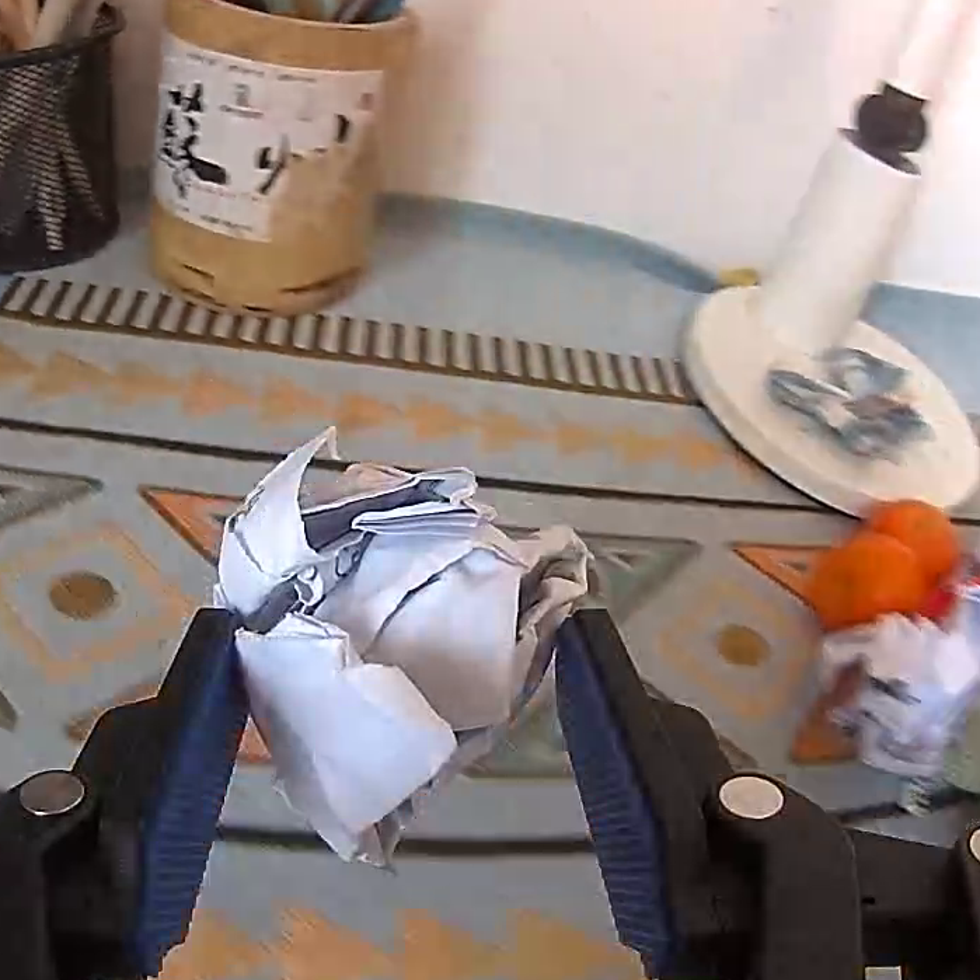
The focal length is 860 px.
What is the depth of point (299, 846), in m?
0.186
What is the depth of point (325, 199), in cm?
31.9
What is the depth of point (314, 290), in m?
0.347
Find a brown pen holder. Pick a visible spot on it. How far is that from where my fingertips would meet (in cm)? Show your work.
Where the fingertips would meet: at (394, 634), depth ≈ 13.1 cm
Brown pen holder: at (261, 178), depth ≈ 30.5 cm
Ahead = object depth − fingertip depth = 30.5 − 13.1 = 17.4 cm
Right of the fingertips ≈ -4.9 cm
Down from the fingertips ≈ -11.9 cm
Total distance = √(ahead² + right² + down²) = √(17.4² + (-4.9)² + (-11.9)²) = 21.6 cm
